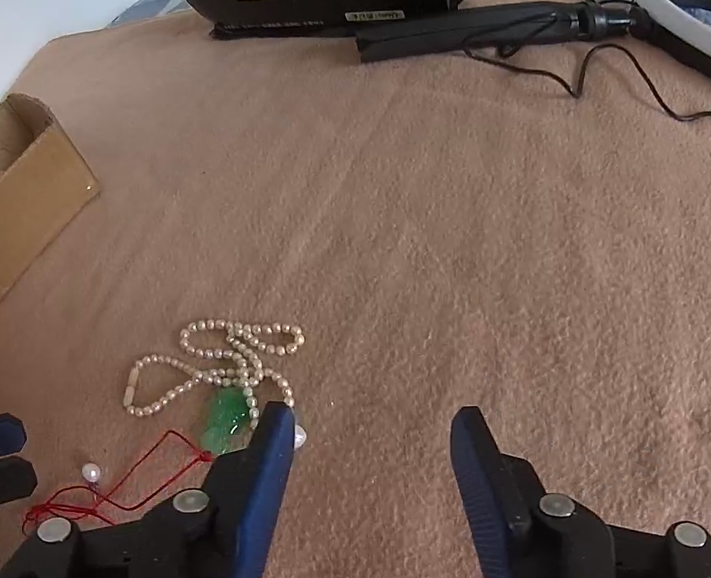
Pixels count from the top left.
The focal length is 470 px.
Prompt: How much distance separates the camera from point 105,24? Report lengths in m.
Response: The camera is 0.594 m from point 105,24.

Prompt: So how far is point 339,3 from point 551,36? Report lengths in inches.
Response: I get 6.2 in.

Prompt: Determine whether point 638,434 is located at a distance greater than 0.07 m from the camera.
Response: Yes

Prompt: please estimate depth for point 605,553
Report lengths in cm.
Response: About 5.9 cm from the camera.

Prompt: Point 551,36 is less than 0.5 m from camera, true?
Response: Yes

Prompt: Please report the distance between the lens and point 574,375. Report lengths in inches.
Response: Roughly 6.2 in from the viewpoint.

